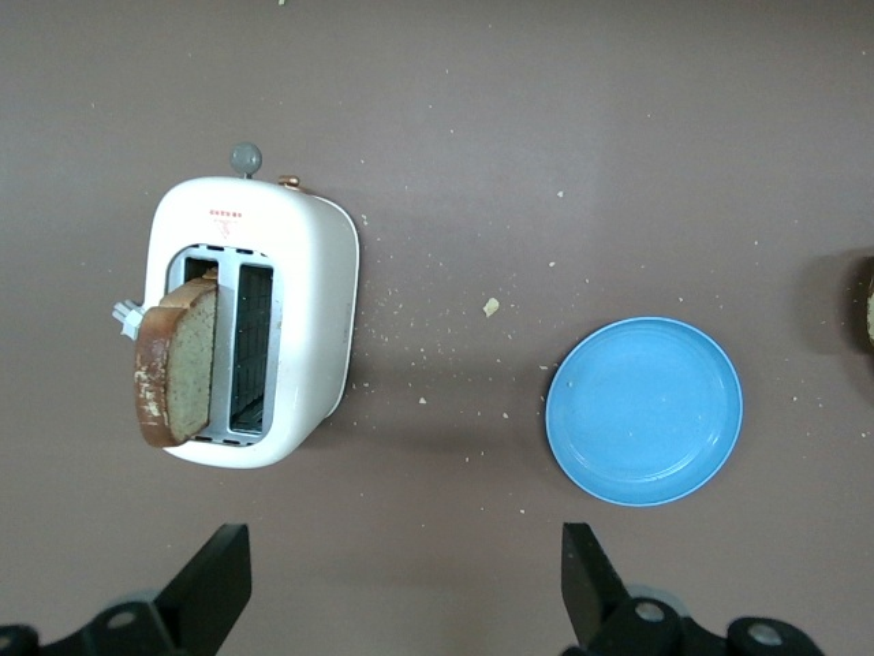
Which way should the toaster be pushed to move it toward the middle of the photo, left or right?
Right.
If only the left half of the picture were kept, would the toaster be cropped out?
No.
